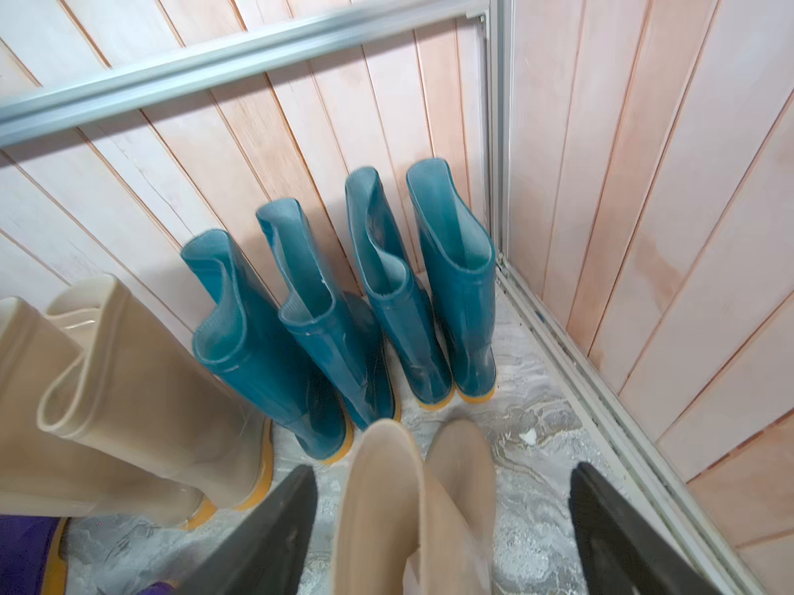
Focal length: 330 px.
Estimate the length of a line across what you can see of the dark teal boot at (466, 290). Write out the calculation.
Physical size: about 28.4 cm
Opposite edges: (438, 158), (490, 396)
Size in the image = sqrt((490 - 438)^2 + (396 - 158)^2) = 244 px
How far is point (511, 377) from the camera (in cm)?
48.4
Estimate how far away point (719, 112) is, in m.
0.241
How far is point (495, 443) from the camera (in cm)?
43.2
